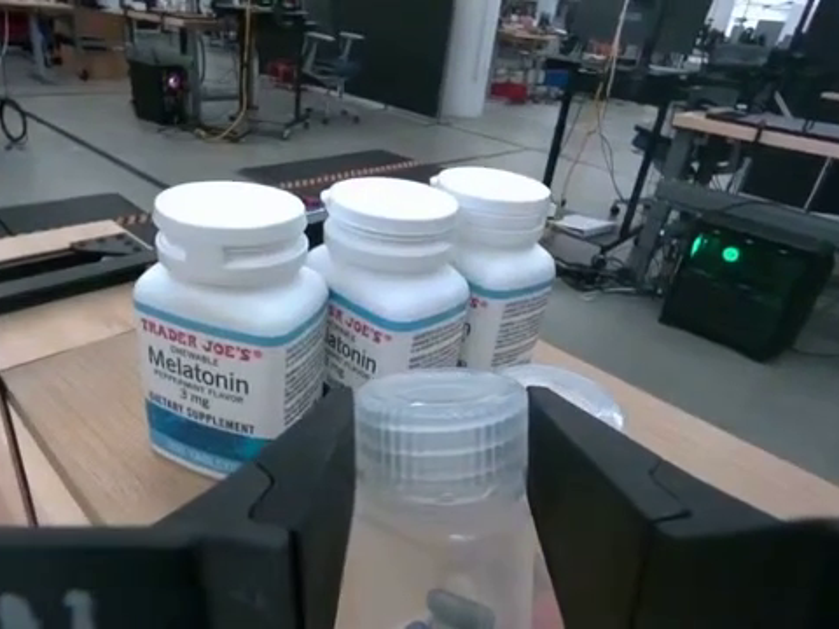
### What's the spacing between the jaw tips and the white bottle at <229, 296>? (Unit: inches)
2.5

